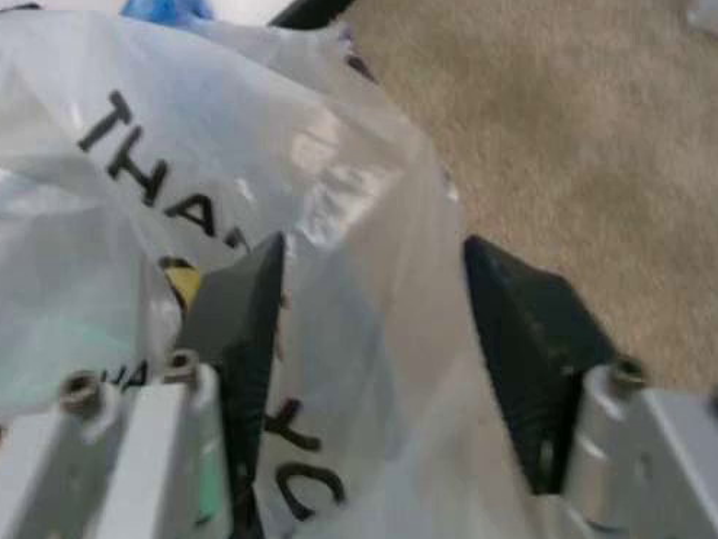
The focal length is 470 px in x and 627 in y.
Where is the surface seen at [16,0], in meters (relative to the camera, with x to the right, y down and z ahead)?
(-0.266, -0.157, 0.352)

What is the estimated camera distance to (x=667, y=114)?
1.702ft

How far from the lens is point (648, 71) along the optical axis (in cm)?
54.6

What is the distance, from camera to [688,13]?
1.816 ft

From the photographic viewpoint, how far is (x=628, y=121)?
1.710ft

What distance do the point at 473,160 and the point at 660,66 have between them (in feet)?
0.76

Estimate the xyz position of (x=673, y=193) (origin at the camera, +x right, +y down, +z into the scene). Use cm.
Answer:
(30.8, -5.5, 47.7)

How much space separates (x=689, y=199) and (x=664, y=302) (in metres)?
0.10

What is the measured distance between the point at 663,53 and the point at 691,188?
148 mm

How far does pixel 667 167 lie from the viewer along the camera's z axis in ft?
1.61

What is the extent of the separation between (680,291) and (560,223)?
0.11 meters

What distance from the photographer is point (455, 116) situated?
546mm

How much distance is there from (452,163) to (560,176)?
110 mm

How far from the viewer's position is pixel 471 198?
49.9 cm

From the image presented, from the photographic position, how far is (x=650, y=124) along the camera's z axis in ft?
1.69

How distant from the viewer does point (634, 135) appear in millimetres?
512

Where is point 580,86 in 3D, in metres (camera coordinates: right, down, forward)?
(0.252, -0.156, 0.550)

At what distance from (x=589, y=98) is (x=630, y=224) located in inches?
5.28
